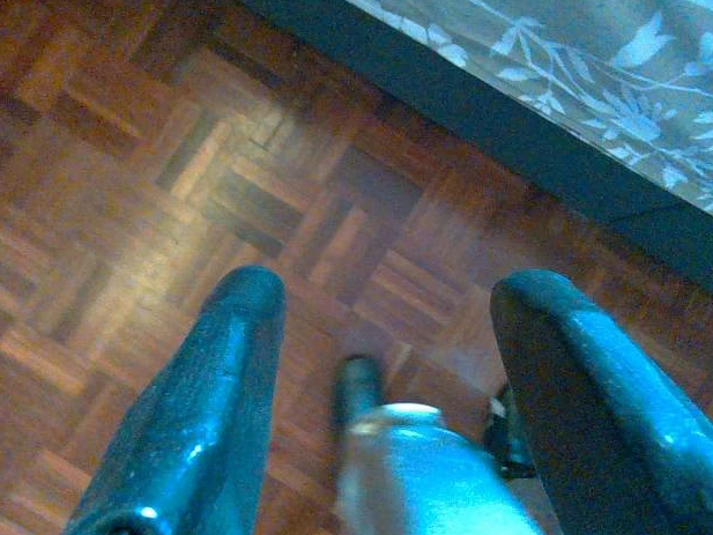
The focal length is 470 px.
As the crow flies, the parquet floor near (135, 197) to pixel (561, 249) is 64.0 cm.
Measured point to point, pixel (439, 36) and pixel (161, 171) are 44.7 cm apart.
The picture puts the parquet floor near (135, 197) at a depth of 68.5 cm.
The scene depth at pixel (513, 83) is 46.8 cm.
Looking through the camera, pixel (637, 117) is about 42.0 cm away.
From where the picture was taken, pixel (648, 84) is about 38.1 cm away.
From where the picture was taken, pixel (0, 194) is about 67.4 cm away.
